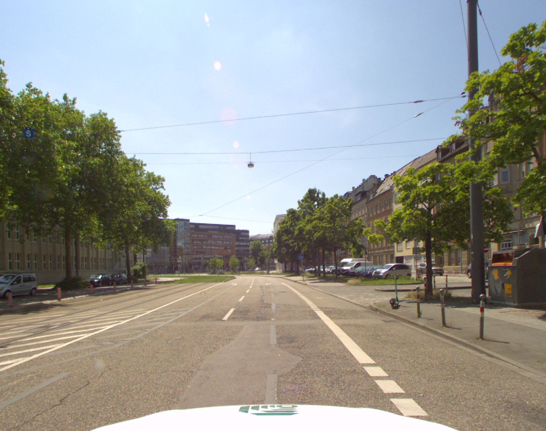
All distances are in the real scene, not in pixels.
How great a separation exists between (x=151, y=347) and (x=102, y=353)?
900 mm

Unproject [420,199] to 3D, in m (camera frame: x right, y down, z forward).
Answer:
(5.71, -0.55, 14.41)

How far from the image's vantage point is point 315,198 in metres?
45.8

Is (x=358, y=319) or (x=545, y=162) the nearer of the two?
(x=358, y=319)

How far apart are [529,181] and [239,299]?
12059 millimetres

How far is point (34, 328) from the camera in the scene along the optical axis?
9.35 m

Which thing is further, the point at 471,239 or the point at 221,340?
the point at 471,239

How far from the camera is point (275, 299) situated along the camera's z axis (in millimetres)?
16695

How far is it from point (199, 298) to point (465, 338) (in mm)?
13383

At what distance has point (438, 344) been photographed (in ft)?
22.6

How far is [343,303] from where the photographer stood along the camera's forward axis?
1508 cm

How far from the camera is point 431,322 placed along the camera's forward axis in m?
9.01

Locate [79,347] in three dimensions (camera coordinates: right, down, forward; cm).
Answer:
(-383, 257, 669)

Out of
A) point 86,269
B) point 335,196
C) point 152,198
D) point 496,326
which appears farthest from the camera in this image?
point 86,269

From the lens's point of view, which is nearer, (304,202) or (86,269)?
(304,202)

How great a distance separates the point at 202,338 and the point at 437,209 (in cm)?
1111

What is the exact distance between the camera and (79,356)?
6003 millimetres

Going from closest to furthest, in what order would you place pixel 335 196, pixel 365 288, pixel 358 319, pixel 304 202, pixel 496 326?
pixel 496 326, pixel 358 319, pixel 365 288, pixel 335 196, pixel 304 202

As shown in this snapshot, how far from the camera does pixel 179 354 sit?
240 inches

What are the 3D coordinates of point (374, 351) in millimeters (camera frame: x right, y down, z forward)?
(1830, 2423, 6287)

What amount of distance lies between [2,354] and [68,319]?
5061mm

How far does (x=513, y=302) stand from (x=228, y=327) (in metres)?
8.55

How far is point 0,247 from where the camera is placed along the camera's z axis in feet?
126
